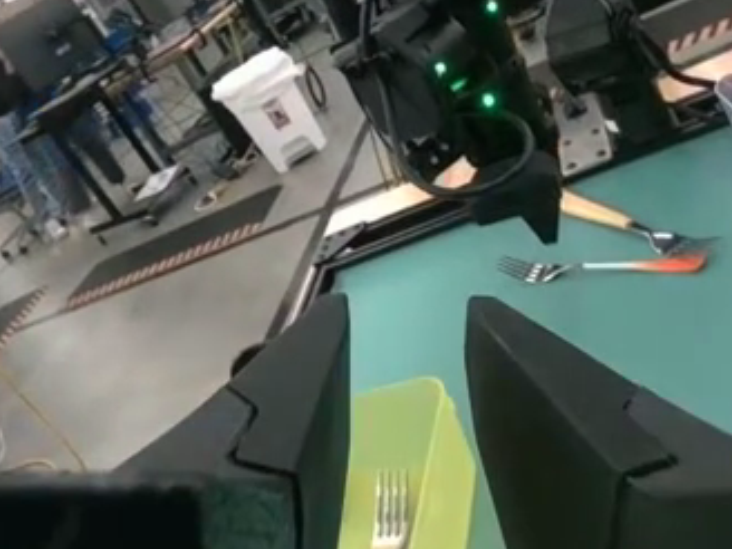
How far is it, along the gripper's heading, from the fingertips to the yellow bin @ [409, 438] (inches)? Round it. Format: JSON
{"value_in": 12}
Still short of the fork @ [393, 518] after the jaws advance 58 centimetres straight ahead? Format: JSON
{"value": false}
